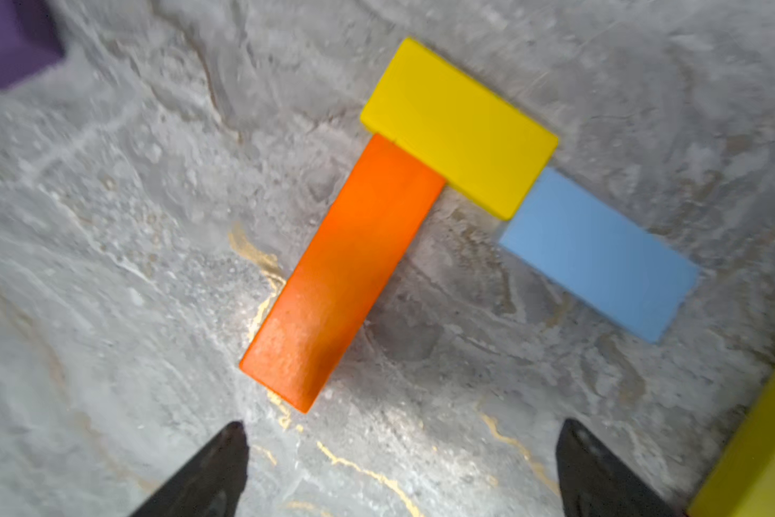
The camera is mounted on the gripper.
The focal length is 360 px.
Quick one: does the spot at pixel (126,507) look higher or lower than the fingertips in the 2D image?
lower
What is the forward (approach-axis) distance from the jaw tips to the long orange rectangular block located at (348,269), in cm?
4.2 cm
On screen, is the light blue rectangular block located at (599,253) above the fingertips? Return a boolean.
true
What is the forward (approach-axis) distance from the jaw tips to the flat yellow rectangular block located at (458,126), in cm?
5.9 cm
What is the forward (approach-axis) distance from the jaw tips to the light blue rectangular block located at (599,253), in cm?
4.1 cm
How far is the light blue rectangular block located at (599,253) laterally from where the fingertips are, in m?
right by 0.063 m
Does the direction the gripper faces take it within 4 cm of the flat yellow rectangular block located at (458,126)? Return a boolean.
false
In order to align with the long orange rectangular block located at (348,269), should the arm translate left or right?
left
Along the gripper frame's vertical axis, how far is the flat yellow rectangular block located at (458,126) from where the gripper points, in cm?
up by 6.6 cm
